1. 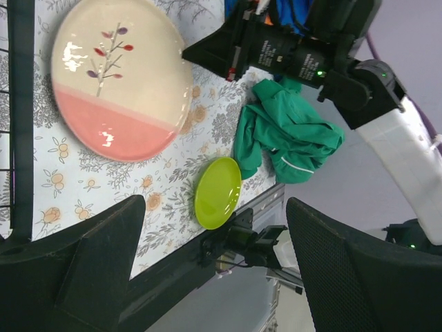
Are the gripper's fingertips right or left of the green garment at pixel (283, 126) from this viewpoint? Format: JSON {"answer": "left"}
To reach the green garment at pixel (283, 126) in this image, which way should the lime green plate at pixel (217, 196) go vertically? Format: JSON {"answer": "up"}
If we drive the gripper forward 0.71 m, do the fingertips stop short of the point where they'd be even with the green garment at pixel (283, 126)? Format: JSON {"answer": false}
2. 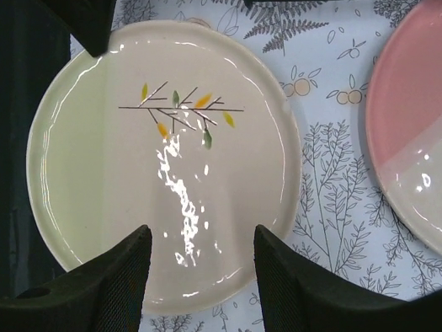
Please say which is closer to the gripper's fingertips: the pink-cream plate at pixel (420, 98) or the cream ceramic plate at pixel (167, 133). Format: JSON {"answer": "cream ceramic plate"}
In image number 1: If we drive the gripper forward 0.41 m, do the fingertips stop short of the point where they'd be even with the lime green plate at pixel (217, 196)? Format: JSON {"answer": false}
